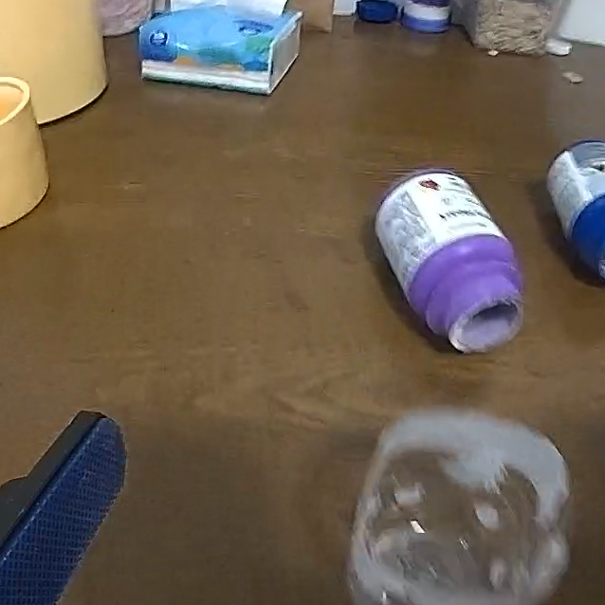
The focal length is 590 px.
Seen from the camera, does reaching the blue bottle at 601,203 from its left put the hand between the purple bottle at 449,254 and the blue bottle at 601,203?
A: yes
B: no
A
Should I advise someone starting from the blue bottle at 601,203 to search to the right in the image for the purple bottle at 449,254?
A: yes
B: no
B
